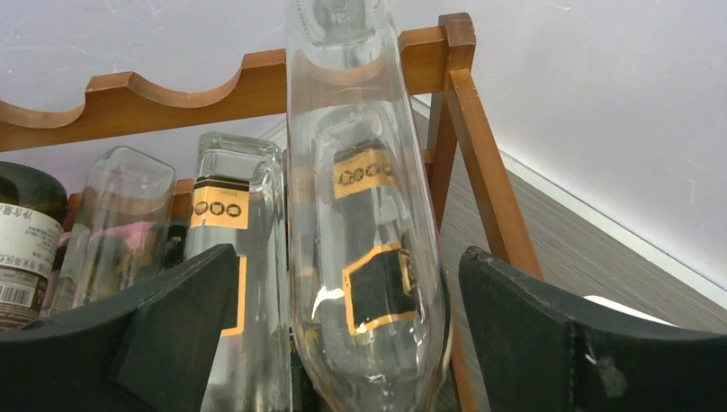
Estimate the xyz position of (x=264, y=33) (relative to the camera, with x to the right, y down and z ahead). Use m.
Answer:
(-0.129, -0.226, 0.504)

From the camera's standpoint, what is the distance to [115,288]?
0.868ft

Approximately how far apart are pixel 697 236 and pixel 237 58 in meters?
0.55

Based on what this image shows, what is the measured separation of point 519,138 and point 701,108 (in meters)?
0.18

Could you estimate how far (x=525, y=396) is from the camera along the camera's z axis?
9.5 centimetres

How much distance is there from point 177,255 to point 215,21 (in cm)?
29.3

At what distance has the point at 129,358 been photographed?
0.08 m

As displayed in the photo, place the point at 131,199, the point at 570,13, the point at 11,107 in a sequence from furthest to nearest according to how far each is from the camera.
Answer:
1. the point at 570,13
2. the point at 131,199
3. the point at 11,107

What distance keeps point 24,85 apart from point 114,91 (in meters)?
0.22

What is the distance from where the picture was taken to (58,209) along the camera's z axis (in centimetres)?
30.8

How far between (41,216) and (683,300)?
578 mm

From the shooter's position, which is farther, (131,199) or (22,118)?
(131,199)

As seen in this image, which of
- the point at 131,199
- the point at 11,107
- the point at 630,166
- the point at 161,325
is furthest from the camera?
the point at 630,166

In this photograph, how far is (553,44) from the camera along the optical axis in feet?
1.23

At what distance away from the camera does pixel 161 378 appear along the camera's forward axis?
93 millimetres

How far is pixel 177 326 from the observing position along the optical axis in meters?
0.10

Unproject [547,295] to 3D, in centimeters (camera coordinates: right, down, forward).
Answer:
(4.5, 2.2, 9.6)

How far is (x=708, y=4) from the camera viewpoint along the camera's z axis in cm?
27.7

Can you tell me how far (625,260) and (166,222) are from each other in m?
0.45

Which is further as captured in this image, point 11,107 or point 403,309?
point 11,107

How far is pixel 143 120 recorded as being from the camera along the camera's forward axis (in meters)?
0.24

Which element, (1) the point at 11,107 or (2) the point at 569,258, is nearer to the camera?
(1) the point at 11,107

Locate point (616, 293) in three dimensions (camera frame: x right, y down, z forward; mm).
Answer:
(256, 89, 398)
